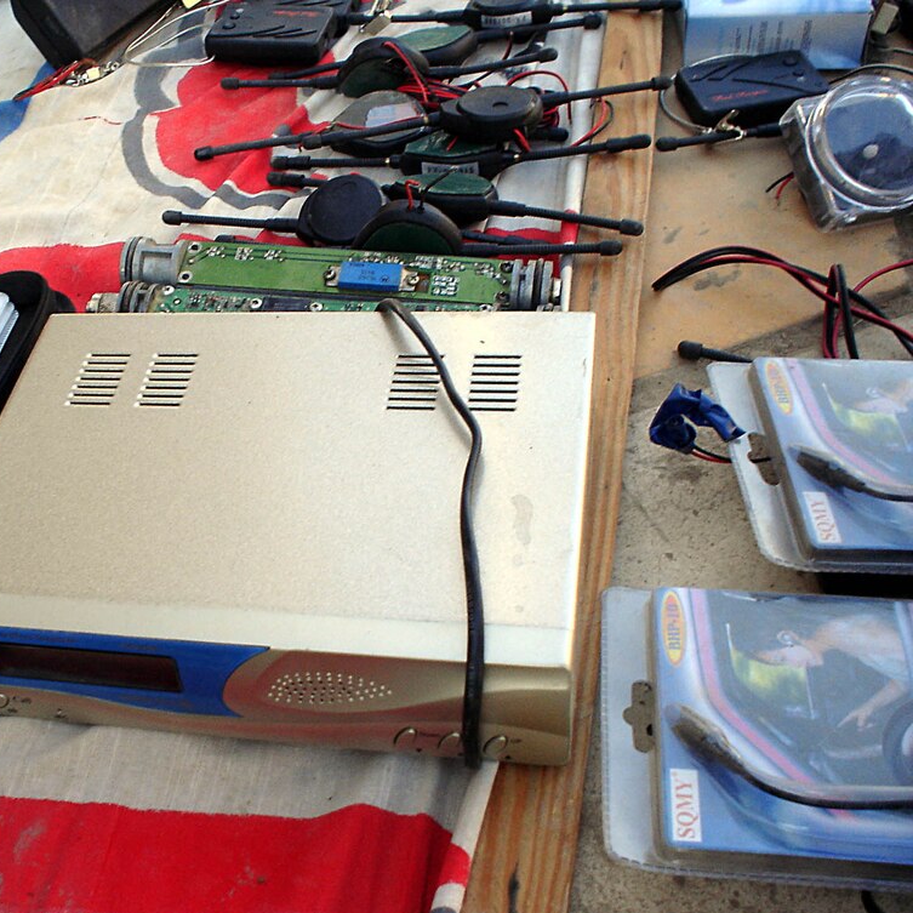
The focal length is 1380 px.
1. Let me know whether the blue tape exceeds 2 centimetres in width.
yes
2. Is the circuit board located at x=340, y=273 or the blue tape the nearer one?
the blue tape
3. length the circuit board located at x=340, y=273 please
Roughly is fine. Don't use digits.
twenty-one centimetres
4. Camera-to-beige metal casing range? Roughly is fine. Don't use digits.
fifty-three centimetres
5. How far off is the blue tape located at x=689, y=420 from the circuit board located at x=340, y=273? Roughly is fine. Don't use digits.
nineteen centimetres
